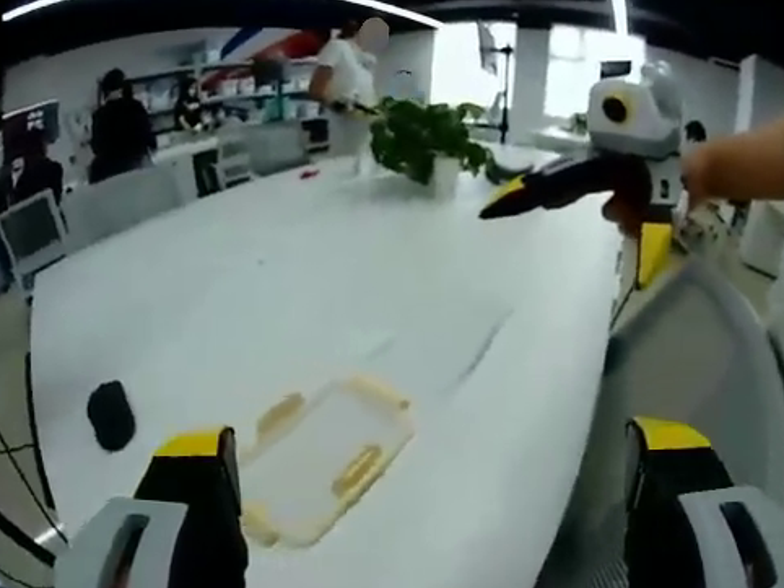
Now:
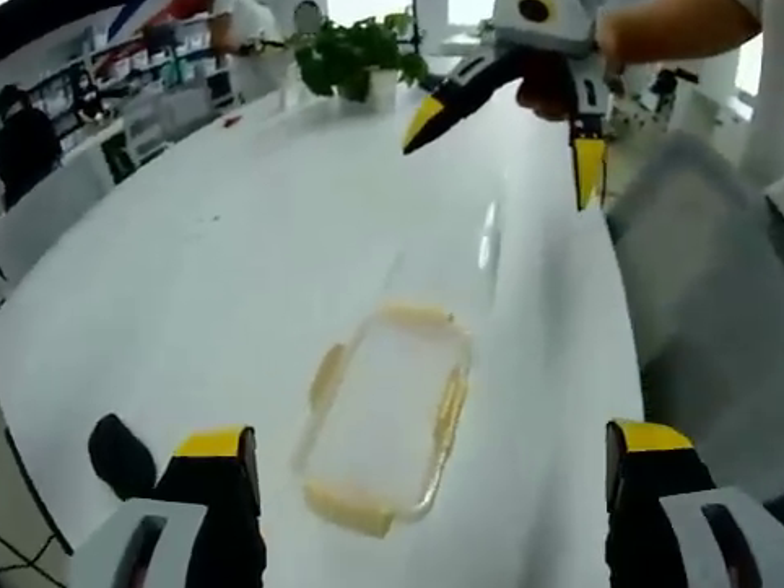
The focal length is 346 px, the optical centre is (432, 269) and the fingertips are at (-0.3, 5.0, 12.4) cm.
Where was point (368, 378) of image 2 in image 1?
[314, 429]
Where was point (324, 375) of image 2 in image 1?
[277, 414]
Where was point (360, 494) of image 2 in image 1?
[264, 511]
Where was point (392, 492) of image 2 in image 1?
[286, 520]
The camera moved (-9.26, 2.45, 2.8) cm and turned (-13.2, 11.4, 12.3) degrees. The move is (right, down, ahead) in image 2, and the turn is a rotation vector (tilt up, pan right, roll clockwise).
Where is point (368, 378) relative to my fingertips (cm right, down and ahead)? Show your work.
Same point in image 1: (314, 429)
Lens distortion: too large to triangulate
Depth ≈ 27.7 cm
Right of the camera ≈ -5.4 cm
Down from the camera ≈ 9.1 cm
From the fingertips = (right, down, depth) - fingertips = (-5.4, 9.1, 27.7) - (-0.3, 5.0, 12.4) = (-5.1, 4.1, 15.3) cm
Is that point where the fingertips would close? no
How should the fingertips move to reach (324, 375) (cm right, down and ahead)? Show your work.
Same point in image 1: (277, 414)
Lens distortion: too large to triangulate
Depth ≈ 24.9 cm
Right of the camera ≈ -8.4 cm
Down from the camera ≈ 8.2 cm
From the fingertips = (right, down, depth) - fingertips = (-8.4, 8.2, 24.9) - (-0.3, 5.0, 12.4) = (-8.1, 3.2, 12.5) cm
Is that point where the fingertips would close? no
